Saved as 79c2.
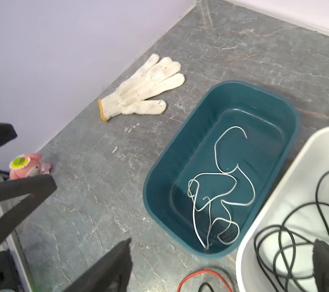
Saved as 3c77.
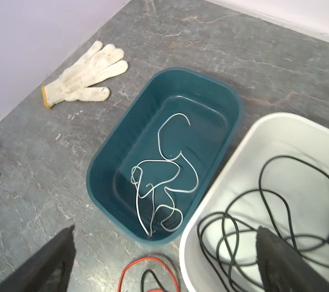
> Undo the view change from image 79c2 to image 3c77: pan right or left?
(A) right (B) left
(B)
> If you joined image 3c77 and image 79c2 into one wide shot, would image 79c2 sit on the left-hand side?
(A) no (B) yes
(B)
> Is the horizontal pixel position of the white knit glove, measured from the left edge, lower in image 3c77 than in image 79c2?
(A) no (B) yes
(B)
